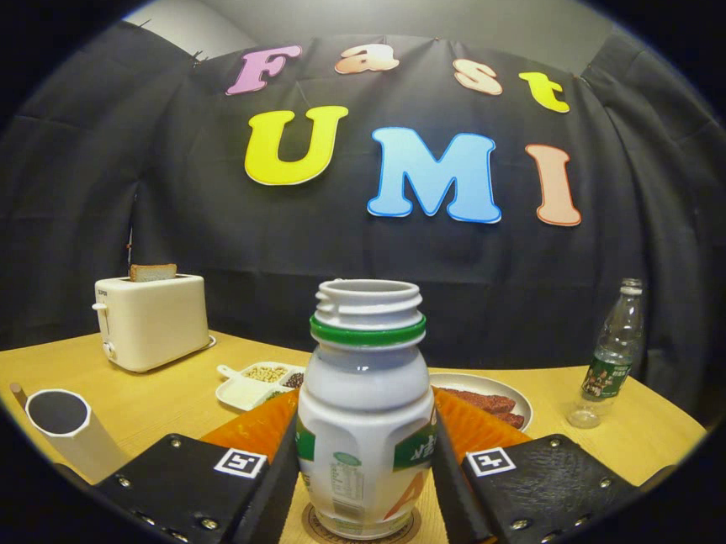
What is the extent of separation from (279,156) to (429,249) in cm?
47.9

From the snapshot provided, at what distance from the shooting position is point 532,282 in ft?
1.94

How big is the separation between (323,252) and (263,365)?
0.33 m

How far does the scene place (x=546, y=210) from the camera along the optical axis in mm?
584

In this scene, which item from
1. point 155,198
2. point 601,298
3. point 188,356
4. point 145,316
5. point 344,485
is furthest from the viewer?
point 155,198

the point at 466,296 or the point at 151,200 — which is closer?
the point at 466,296

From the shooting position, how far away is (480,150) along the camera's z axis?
0.59 metres

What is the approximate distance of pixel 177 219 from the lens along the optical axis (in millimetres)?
705

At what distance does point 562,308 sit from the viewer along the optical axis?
58.2 centimetres

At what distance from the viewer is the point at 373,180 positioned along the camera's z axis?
625 millimetres

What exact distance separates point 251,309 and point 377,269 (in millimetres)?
342

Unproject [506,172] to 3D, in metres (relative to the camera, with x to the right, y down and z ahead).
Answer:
(0.364, -0.294, 0.594)

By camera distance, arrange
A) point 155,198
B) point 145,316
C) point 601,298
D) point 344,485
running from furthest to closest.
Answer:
1. point 155,198
2. point 601,298
3. point 145,316
4. point 344,485

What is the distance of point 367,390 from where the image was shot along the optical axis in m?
0.08

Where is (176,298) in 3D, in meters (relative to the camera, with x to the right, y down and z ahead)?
(-0.329, 0.051, 0.404)

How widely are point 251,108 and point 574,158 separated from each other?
1.00 m

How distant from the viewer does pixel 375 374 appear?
0.08m

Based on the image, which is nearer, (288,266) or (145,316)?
(145,316)

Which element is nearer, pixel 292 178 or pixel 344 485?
pixel 344 485

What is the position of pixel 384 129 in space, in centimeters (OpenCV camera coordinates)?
(5.4, -42.2, 62.0)

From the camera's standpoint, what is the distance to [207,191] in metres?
0.69

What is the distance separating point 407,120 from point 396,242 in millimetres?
380

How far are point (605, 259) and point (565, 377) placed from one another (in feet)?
1.47
